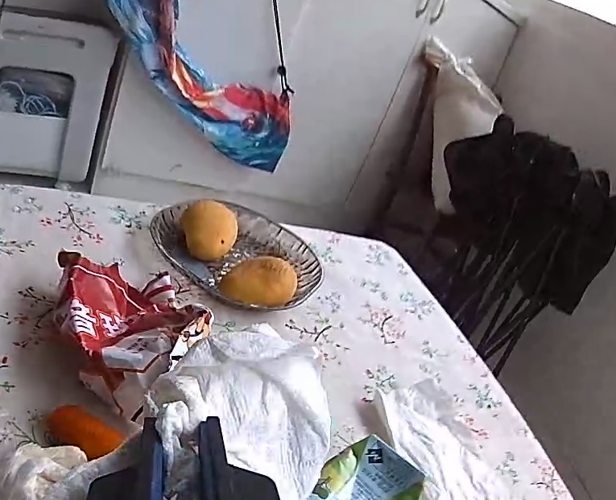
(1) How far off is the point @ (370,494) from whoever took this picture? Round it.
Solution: 9 inches
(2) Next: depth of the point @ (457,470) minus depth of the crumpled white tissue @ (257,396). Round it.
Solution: 7 inches
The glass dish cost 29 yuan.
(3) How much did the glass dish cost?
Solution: The glass dish cost 29 yuan.
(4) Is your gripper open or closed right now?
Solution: Partly open.
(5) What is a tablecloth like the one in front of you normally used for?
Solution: It is used to cover and protect a table.
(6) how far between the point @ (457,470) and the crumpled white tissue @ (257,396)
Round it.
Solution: 10 inches
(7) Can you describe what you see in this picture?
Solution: A table with a floral cloth holds a dish with two yellow-orange items, a red wrapper, crumpled white tissues and a green packet, with white cabinets behind.
